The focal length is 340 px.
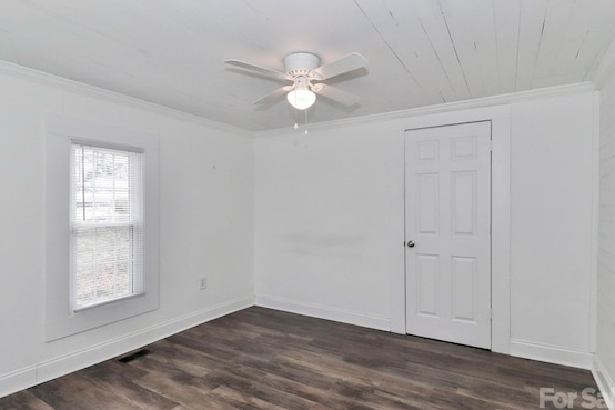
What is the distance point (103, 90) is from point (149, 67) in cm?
77

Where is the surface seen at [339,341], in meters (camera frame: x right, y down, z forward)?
(0.31, 1.36, 3.38)

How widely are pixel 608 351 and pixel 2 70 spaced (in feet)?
15.2

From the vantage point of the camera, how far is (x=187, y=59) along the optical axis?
2.33 m

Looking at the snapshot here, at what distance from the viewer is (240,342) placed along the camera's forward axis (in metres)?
3.31

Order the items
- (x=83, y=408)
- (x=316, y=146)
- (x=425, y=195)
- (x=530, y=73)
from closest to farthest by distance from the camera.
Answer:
1. (x=83, y=408)
2. (x=530, y=73)
3. (x=425, y=195)
4. (x=316, y=146)

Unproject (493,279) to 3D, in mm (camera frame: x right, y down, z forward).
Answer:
(1706, 688, 3194)

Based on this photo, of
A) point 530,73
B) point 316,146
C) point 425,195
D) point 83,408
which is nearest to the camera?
point 83,408

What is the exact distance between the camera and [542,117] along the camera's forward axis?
3.04m

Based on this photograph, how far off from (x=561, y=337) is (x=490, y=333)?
0.53 m

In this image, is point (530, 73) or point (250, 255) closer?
point (530, 73)

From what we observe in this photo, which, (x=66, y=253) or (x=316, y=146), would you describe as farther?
(x=316, y=146)

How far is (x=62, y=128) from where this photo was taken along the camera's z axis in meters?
2.66

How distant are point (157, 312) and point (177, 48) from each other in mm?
2483

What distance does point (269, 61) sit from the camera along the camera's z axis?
2345mm

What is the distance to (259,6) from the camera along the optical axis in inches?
68.0

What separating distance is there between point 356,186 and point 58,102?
286 cm

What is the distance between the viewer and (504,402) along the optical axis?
2.31m

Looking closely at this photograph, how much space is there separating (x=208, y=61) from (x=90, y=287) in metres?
2.08

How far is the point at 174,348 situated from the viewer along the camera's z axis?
3161 mm

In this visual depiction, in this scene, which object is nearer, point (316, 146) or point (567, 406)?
point (567, 406)

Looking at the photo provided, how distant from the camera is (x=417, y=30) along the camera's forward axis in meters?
1.99

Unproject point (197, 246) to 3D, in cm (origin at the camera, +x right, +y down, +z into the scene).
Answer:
(-124, 46, 382)
